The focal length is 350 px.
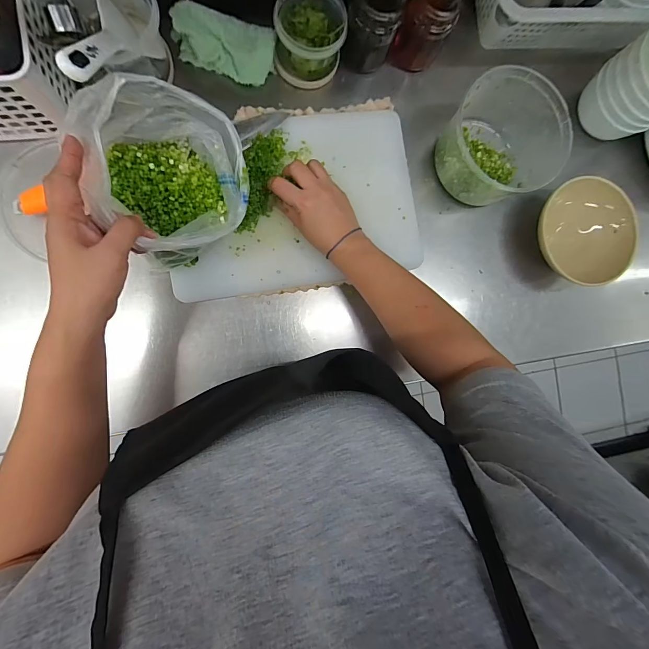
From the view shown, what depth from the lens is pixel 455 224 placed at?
1.615ft

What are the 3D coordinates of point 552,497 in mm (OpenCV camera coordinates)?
(116, 88, 178)

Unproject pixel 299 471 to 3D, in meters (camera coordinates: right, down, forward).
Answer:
(-0.015, 0.085, 0.202)

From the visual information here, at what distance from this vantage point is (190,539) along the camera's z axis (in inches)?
6.94

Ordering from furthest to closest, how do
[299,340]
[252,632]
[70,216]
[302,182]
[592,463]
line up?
[299,340] > [302,182] > [70,216] > [592,463] > [252,632]

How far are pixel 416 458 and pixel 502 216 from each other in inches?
17.11

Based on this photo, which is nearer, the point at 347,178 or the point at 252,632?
the point at 252,632

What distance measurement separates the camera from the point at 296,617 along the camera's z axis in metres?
0.154

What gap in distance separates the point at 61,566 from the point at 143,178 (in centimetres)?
34.0

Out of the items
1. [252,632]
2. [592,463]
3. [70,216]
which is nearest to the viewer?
[252,632]

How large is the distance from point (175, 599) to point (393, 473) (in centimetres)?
12.0

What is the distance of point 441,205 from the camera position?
1.614ft

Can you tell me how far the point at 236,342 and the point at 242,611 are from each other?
31.5cm

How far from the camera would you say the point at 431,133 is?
0.508 metres

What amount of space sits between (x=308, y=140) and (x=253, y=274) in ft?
0.616

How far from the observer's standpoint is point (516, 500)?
17.1 cm

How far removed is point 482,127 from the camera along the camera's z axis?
1.644 ft

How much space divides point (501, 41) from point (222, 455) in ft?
2.055

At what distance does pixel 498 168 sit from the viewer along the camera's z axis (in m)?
0.497

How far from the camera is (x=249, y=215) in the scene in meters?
0.430

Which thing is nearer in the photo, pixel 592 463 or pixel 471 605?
pixel 471 605

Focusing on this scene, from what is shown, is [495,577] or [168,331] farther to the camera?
[168,331]

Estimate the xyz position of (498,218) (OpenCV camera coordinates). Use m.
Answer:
(0.252, -0.153, 0.505)
